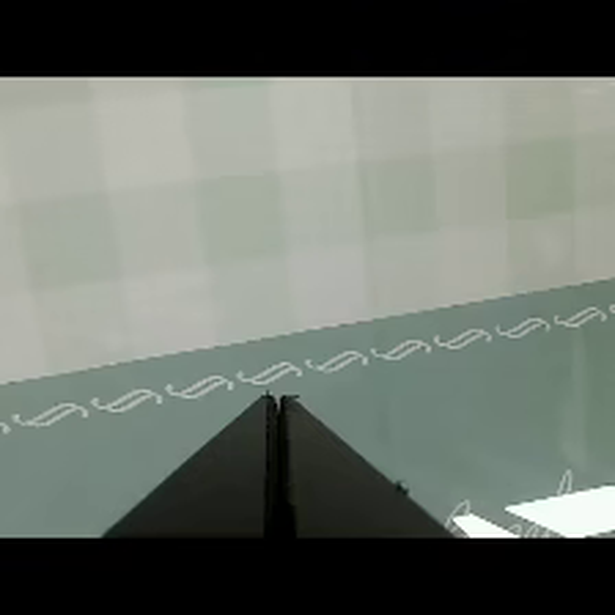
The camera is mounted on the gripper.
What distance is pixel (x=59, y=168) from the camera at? About 28.5 centimetres.
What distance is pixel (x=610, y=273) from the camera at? About 36.0 centimetres.
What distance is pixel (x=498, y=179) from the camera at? About 33.4 centimetres.
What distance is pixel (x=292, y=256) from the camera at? About 31.6 centimetres.
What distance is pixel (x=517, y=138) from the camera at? About 33.2 centimetres.
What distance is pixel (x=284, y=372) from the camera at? About 32.7 centimetres.
